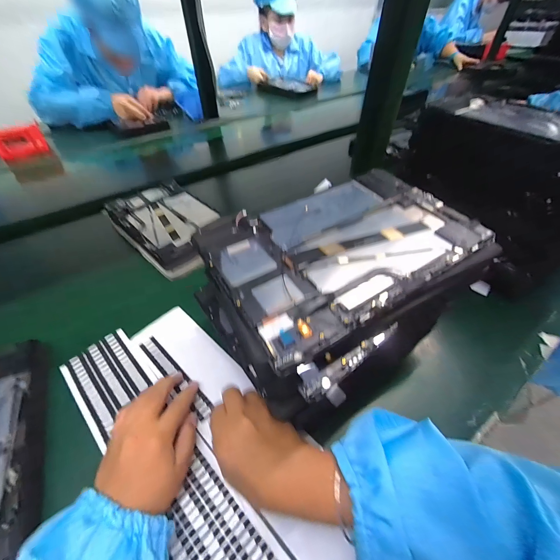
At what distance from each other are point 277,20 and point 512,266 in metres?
1.49

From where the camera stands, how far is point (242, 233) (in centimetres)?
23.6

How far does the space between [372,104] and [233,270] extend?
37.8 centimetres

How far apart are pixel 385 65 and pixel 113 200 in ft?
1.74

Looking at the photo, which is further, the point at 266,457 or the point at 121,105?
the point at 121,105

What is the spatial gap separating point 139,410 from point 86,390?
0.10 metres

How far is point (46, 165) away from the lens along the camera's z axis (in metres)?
0.79

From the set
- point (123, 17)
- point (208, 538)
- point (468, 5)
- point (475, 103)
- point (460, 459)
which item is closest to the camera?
point (460, 459)

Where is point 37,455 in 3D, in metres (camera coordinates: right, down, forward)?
(-0.228, 0.165, 0.247)

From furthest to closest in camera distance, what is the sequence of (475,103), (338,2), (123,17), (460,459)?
(338,2), (123,17), (475,103), (460,459)

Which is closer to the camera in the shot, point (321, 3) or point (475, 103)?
point (475, 103)

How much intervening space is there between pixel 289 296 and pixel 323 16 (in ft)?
5.47

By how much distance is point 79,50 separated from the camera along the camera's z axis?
34.88 inches

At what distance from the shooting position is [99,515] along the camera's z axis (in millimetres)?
189

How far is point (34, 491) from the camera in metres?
0.23

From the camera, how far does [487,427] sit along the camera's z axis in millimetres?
268

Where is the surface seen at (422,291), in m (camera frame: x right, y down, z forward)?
(0.111, 0.009, 0.205)

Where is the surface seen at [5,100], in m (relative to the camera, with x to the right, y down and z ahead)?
(-1.492, -0.976, 1.429)

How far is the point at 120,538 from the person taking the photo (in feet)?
0.59

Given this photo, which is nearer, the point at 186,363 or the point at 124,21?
the point at 186,363

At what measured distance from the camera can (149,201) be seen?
54.3 centimetres

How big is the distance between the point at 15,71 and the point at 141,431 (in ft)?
6.78

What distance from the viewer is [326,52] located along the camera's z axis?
4.421ft
